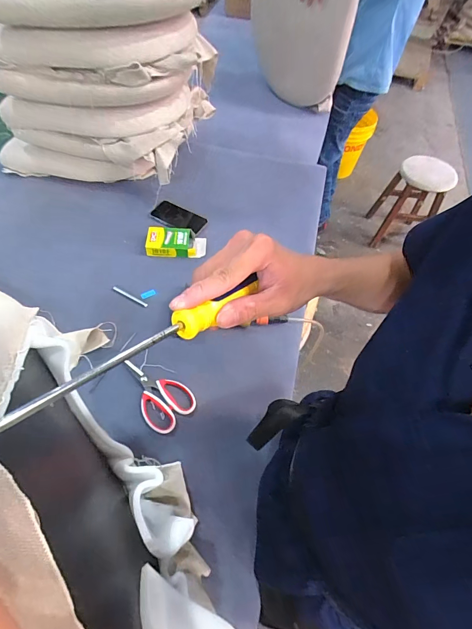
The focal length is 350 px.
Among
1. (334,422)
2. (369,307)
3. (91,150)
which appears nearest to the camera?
(334,422)

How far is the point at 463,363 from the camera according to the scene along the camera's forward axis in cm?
23.6

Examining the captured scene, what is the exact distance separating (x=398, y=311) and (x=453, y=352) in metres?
0.115

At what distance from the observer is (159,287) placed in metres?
0.840

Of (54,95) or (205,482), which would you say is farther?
(54,95)

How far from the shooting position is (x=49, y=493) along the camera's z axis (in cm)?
49.4

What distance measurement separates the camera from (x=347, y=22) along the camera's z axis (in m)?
1.079

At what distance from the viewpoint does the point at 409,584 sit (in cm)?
24.0

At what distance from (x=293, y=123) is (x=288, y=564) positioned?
1.370 metres

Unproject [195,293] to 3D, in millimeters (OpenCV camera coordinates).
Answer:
(-30, -15, 253)

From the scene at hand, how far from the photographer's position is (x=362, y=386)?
0.364 m

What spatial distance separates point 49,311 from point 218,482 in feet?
1.762

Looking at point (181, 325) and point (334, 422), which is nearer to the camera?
point (181, 325)

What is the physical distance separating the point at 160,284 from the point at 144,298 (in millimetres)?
50

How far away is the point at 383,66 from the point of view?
4.269 ft

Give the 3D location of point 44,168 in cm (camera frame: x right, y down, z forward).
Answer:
(-59.4, -45.1, 103.3)

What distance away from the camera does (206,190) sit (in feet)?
3.387

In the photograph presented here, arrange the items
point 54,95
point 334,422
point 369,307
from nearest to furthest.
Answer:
1. point 334,422
2. point 369,307
3. point 54,95

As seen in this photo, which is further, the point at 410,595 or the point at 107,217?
the point at 107,217

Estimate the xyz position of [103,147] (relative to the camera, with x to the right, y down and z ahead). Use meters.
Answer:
(-0.366, -0.457, 0.925)

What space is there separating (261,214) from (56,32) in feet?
2.192

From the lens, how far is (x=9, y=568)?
0.154 meters

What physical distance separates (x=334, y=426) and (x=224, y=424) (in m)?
0.356
